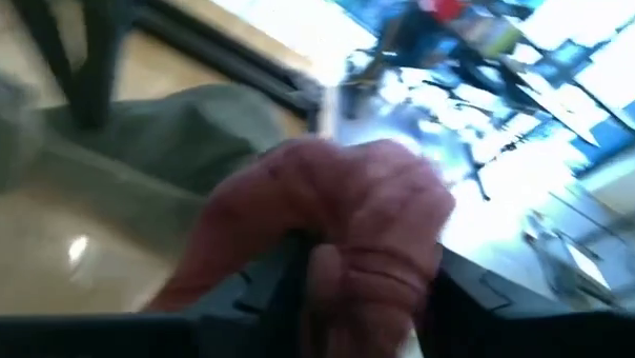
What's the distance from my viewpoint to the surface at <356, 334>? A rough figure will do.
Answer:
8 centimeters
How far does the surface at <20, 163> lie from the point of view of this shot? A rough figure will do.
Answer:
24 centimeters
In this picture, how far from the camera is the surface at <150, 152>? A rough figure will do.
Answer:
29 centimeters
How far away from the viewer does the surface at <467, 95> sit? A rough figure will do.
Answer:
341 centimeters
Distance from the surface at <356, 334> to the surface at <365, 130>? A rough figure will do.
Answer:
248 centimeters
how far apart the surface at <150, 152> and the surface at <286, 119>
A rough figure will do.
Answer:
21 centimeters
Out of the surface at <580, 277> and the surface at <286, 119>, which one is the farther away?
Answer:
The surface at <580, 277>
Tell me the distance from the viewpoint to the surface at <365, 130>. A rough figure will do.
Answer:
250 centimeters
